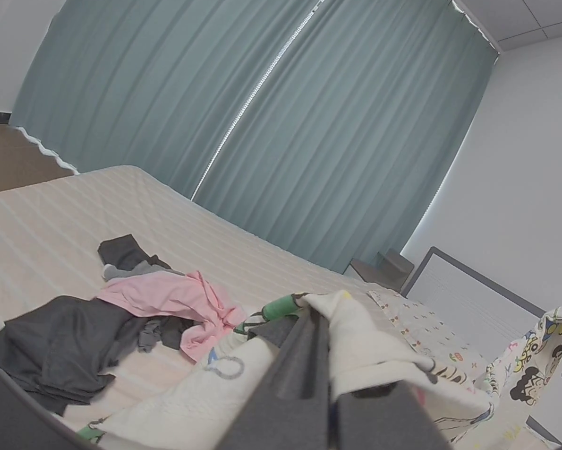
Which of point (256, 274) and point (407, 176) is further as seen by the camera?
point (407, 176)

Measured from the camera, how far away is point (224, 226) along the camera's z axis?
1.295 meters

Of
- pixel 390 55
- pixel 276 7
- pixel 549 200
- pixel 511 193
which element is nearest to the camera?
pixel 549 200

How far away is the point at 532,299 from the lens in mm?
800

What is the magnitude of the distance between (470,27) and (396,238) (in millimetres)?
2092

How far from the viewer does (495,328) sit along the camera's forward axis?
0.934m

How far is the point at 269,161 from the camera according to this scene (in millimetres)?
1573

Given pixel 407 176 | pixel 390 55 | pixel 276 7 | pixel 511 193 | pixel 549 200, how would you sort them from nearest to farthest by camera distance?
pixel 549 200 → pixel 511 193 → pixel 276 7 → pixel 390 55 → pixel 407 176

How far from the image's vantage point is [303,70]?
1.387 meters

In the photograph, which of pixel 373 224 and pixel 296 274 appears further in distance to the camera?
pixel 373 224

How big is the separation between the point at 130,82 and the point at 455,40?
2569 millimetres

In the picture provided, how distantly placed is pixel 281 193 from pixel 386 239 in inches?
36.85

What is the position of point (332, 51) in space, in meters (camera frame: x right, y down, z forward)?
(0.313, -1.154, 1.350)

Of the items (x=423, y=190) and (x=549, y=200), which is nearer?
(x=549, y=200)

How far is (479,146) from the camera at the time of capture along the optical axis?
145.0cm

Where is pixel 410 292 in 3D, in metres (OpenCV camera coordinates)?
(0.899, 0.521, 1.604)

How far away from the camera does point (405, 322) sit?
1.103 meters

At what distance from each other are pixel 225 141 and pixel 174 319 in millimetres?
1234

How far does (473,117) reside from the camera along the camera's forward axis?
5.188ft

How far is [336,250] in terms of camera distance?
184.8 cm

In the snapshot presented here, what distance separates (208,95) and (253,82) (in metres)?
0.297

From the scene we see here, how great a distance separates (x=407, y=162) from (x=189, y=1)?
6.427 ft

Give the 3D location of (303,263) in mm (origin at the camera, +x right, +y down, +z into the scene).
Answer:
(128, 221, 1430)
